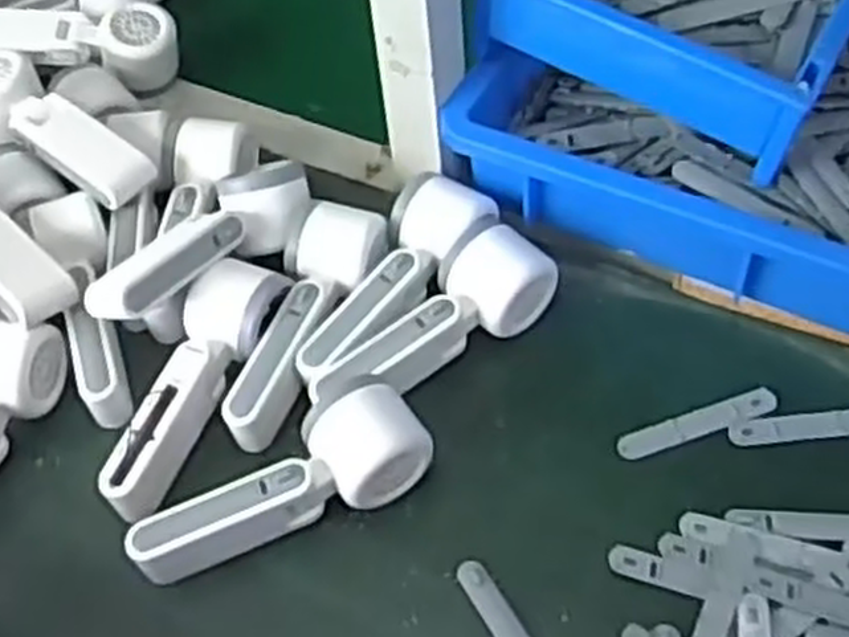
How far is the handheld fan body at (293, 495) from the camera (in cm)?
58.4
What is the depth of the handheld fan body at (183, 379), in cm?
62.8
